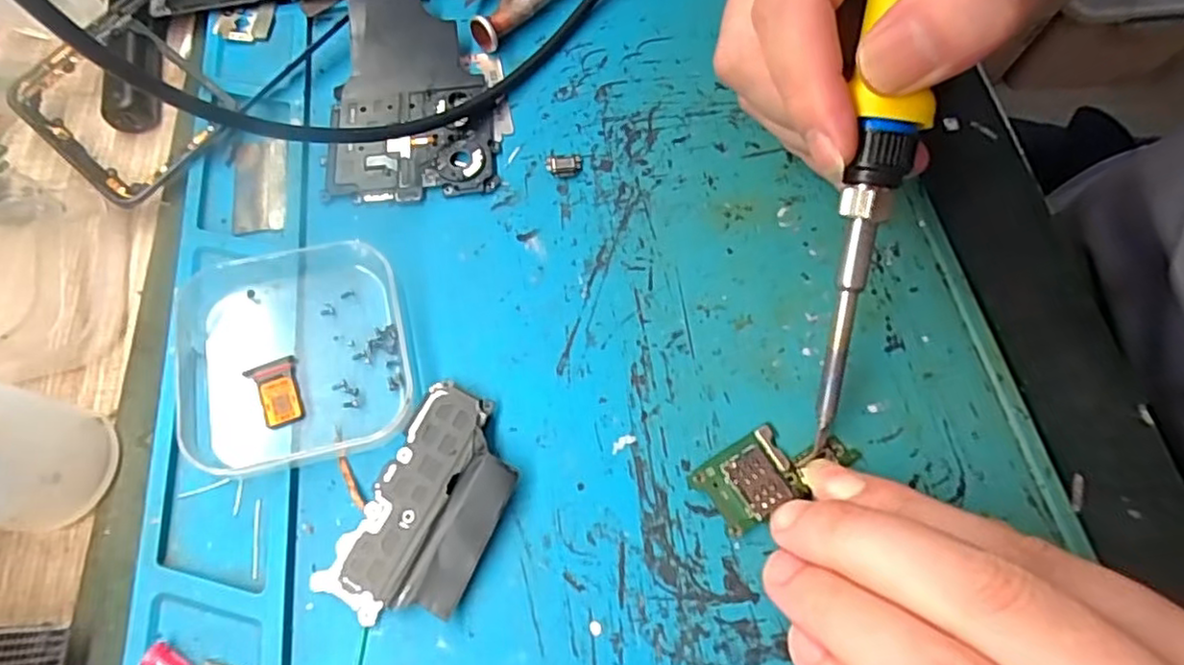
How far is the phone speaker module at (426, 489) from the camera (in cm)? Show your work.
Edges: (493, 408), (358, 622)
Actual size ~ 6.9 cm
Size in the image = sqrt((493 - 358)**2 + (622 - 408)**2) = 253 px
Focal length ~ 660 px
Depth = focal length * actual size / size in the image = 660 * 6.9 / 253 = 18.0 cm
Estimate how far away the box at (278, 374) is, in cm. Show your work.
Edges: (174, 359), (410, 359)
Actual size ~ 7.1 cm
Size in the image = 410 - 174 = 236 px
Depth = focal length * actual size / size in the image = 660 * 7.1 / 236 = 19.9 cm
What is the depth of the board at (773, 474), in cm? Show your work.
Edges: (723, 519), (840, 441)
Actual size ~ 3.9 cm
Size in the image = sqrt((840 - 723)**2 + (519 - 441)**2) = 141 px
Depth = focal length * actual size / size in the image = 660 * 3.9 / 141 = 18.3 cm
